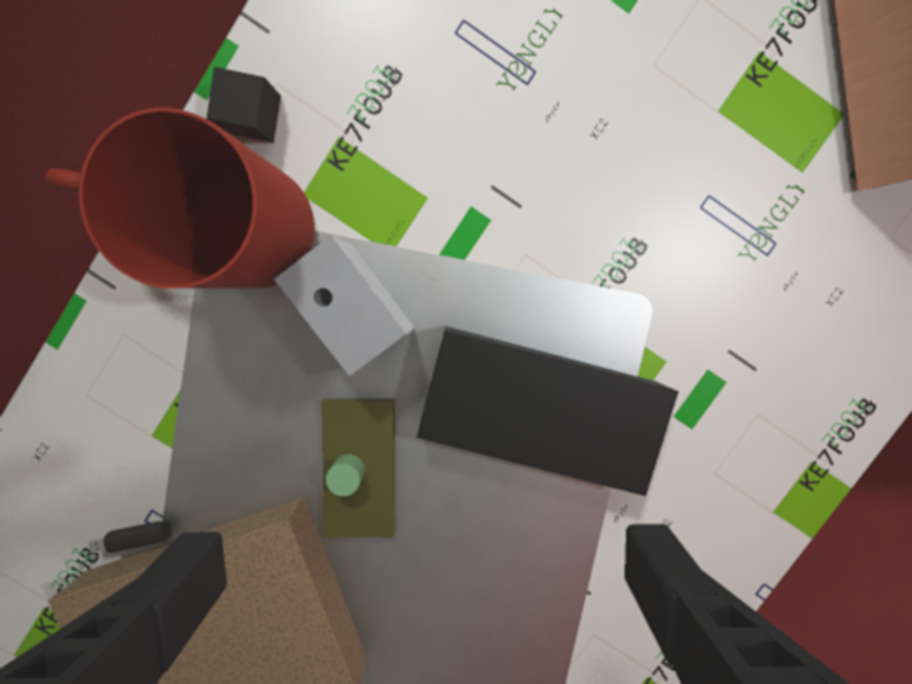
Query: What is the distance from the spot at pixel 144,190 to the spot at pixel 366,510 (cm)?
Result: About 23.3 centimeters.
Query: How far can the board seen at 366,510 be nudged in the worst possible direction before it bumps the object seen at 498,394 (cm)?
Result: About 1.7 centimeters.
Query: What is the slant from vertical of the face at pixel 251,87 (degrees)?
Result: About 90°.
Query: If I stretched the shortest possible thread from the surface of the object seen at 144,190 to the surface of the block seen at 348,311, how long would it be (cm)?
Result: About 0.7 centimeters.
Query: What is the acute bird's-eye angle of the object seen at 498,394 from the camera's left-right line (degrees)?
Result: About 15°.
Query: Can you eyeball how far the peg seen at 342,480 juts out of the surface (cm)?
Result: About 1.8 centimeters.
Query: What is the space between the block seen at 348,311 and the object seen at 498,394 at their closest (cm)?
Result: About 2.0 centimeters.
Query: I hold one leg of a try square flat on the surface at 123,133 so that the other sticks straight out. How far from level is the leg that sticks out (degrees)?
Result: About 0°.
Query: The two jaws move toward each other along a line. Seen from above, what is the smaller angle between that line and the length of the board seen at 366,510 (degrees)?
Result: About 88°.
